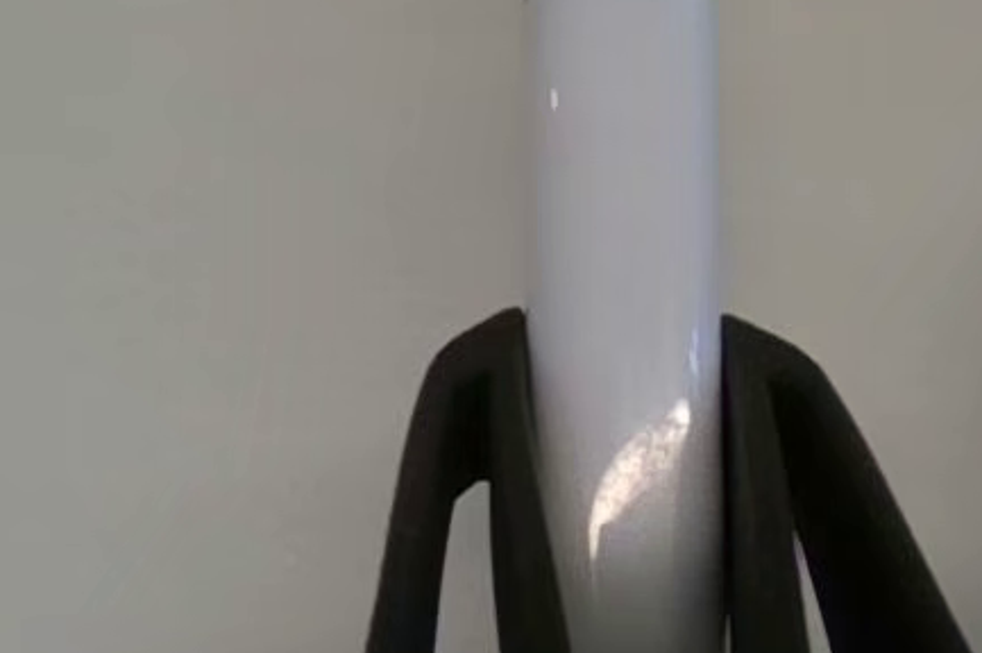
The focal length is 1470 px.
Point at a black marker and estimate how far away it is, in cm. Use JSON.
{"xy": [622, 143], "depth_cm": 11.7}
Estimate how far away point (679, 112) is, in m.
0.118
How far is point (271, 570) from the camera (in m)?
0.156
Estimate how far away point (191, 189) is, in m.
0.163
